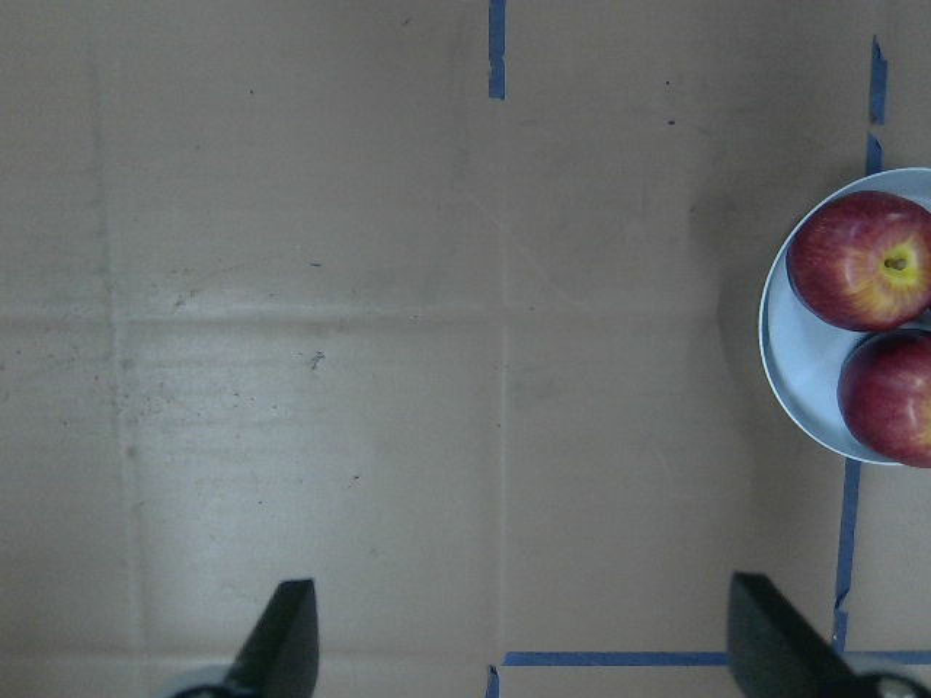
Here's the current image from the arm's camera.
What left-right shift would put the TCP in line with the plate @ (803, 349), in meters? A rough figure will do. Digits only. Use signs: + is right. +0.20
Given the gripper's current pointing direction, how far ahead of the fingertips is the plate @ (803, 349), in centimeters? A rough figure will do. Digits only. 27
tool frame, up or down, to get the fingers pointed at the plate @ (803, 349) up
